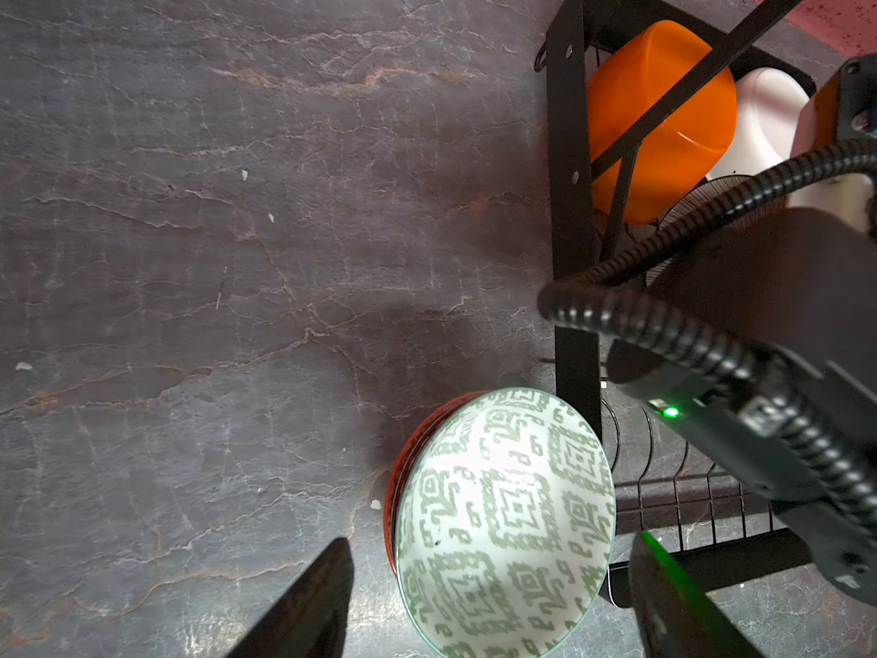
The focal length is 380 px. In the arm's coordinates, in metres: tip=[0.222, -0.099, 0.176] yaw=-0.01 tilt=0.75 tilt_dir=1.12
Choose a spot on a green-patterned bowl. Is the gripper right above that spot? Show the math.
Green-patterned bowl: pixel (505, 513)
Spot straight below the gripper: (412, 484)
Offset right in the image ~ 0.059 m
Offset up in the image ~ -0.020 m
Image right, in the arm's axes = (cos(yaw), sin(yaw)) = (cos(-0.01), sin(-0.01)) = (1.000, -0.010)
Image up, in the arm's axes = (-sin(yaw), cos(yaw)) = (0.010, 1.000)
Move = offset right * image right + offset up * image up = 0.059 * (1.000, -0.010) + (-0.020) * (0.010, 1.000) = (0.059, -0.021) m
Goal = tip + move = (0.222, -0.099) + (0.059, -0.021) = (0.281, -0.120) m
Length of the move = sqrt(0.059**2 + (-0.021)**2) = 0.063 m
Lined up (within 0.02 m)? 0.063 >= 0.02, so no
